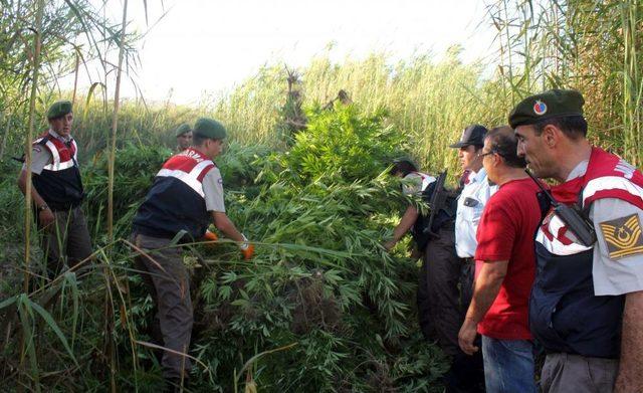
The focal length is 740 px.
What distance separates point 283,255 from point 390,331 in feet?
3.13

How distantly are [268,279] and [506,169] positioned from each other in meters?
1.80

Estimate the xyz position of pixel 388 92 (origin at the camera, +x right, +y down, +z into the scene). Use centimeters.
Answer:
(84, -130, 930)

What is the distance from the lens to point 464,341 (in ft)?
13.5

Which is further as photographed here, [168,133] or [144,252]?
[168,133]

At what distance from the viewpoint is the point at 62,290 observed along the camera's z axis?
102 inches

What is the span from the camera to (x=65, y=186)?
6.48 meters

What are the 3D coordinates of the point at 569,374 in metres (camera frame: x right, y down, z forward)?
(0.92, 0.66, 2.75)

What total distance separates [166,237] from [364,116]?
2111 mm

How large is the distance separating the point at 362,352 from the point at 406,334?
1.38ft

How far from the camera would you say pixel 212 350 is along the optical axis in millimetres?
5004

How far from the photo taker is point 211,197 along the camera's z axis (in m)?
5.20

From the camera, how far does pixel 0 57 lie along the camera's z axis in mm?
4031

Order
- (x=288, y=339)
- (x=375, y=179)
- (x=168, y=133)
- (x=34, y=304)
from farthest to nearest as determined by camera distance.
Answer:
(x=168, y=133) → (x=375, y=179) → (x=288, y=339) → (x=34, y=304)

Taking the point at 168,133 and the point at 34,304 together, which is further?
the point at 168,133

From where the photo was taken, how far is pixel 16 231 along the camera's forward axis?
521 cm

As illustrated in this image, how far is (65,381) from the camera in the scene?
3.13 metres

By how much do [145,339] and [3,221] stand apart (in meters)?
1.71

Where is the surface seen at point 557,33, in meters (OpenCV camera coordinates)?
(1.55, -1.07, 4.85)

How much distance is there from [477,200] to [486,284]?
106 centimetres

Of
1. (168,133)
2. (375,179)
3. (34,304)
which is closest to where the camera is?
(34,304)

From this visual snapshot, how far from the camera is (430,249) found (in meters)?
5.50

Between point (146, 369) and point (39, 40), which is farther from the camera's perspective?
point (146, 369)
